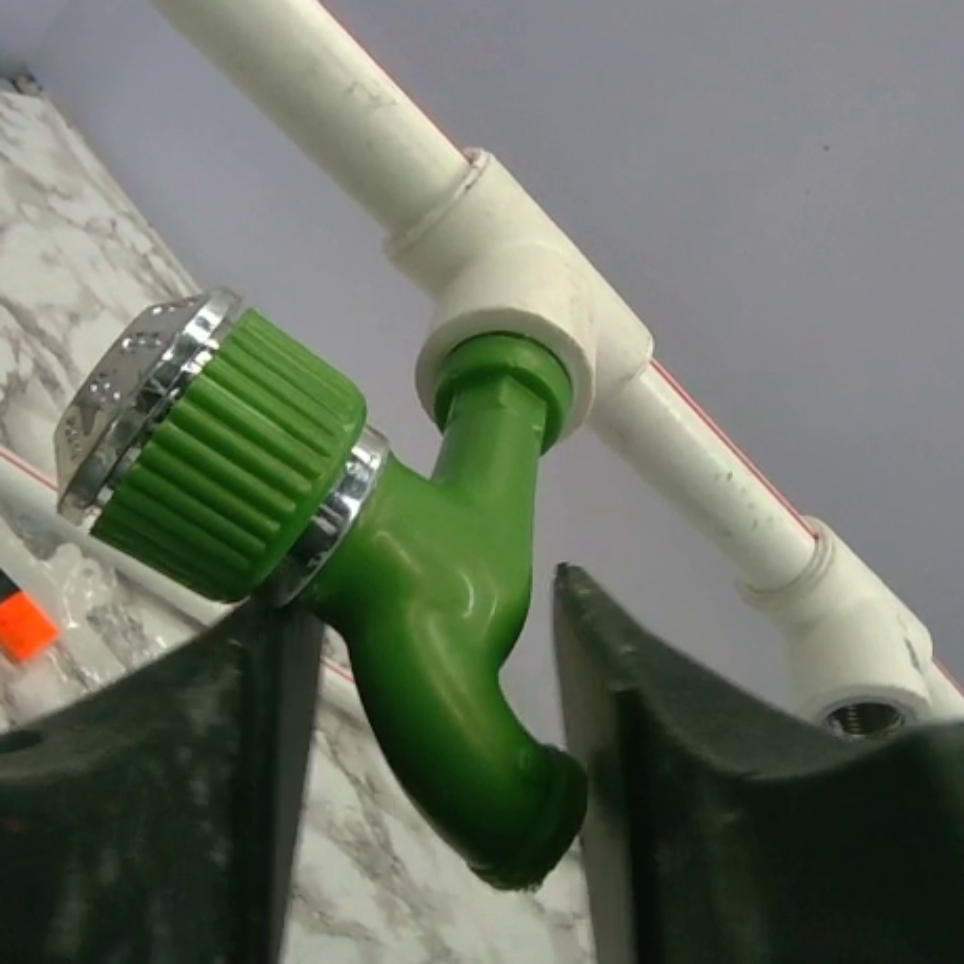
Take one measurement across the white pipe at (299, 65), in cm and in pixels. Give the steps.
Actual size ≈ 2.4 cm
Edge pixels: (259, 108), (339, 25)
Size in the image = √((339 − 259)² + (108 − 25)²) = 115 px
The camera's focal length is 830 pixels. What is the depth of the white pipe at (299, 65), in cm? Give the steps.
Depth = focal length × actual size / size in the image = 830 × 2.4 / 115 = 17.3 cm
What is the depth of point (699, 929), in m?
0.068
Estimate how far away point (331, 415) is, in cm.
11.5
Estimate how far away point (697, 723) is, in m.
0.078
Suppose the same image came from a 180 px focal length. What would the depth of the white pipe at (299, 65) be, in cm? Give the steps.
Depth = focal length × actual size / size in the image = 180 × 2.4 / 115 = 3.8 cm
